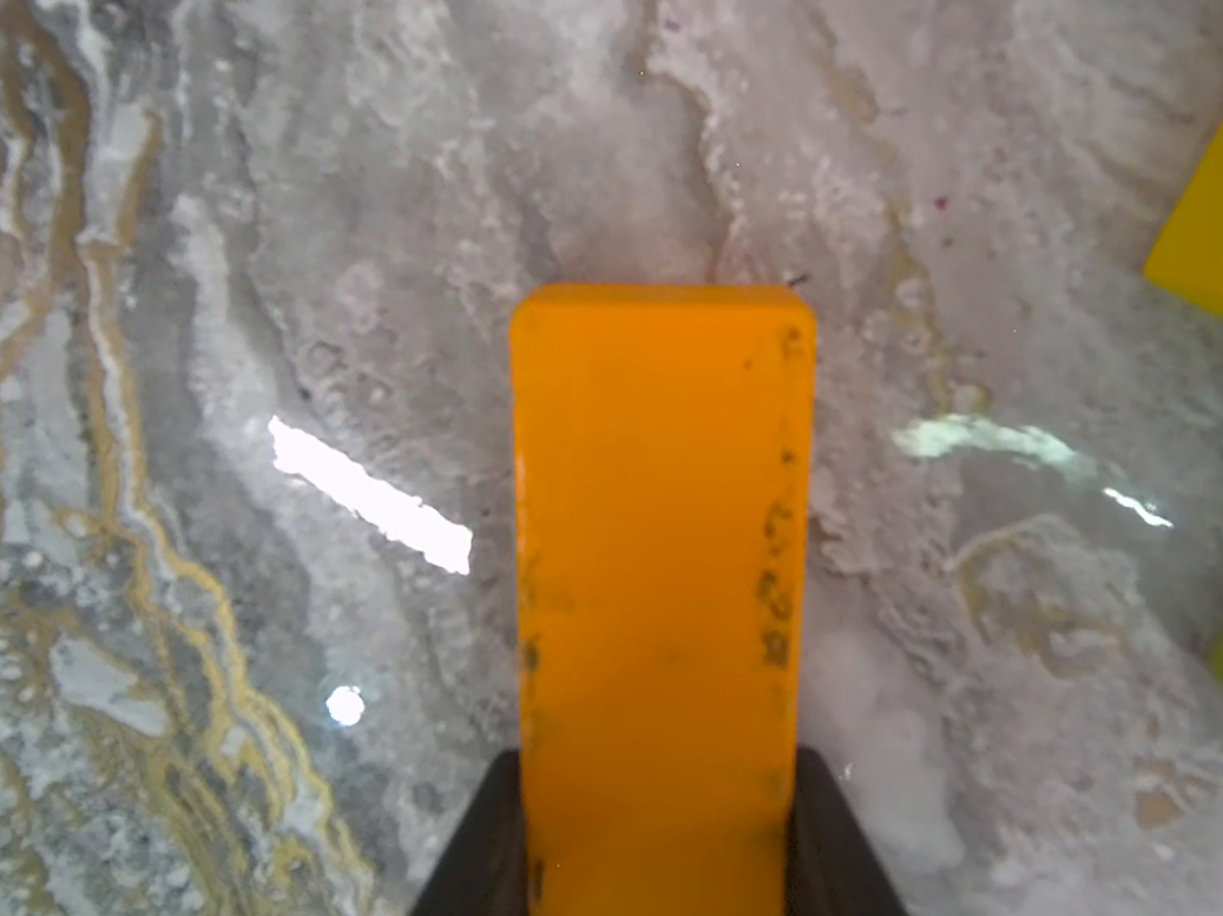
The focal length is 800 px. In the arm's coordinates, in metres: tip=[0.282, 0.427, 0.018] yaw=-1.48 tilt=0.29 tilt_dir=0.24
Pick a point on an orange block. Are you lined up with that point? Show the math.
Orange block: pixel (661, 571)
Where the gripper would land: (653, 800)
Offset right in the image: about 0.001 m
Offset up in the image: about 0.033 m
Image right, in the arm's axes = (cos(yaw), sin(yaw)) = (cos(-1.48), sin(-1.48)) = (0.091, -0.996)
Image up, in the arm's axes = (-sin(yaw), cos(yaw)) = (0.996, 0.091)
Move = offset right * image right + offset up * image up = 0.001 * (0.091, -0.996) + 0.033 * (0.996, 0.091) = (0.033, 0.002) m
Goal = tip + move = (0.282, 0.427) + (0.033, 0.002) = (0.315, 0.429) m
Distance to move = sqrt(0.033^2 + 0.002^2) = 0.033 m
Lined up (within 0.02 m)? 0.033 >= 0.02, so no
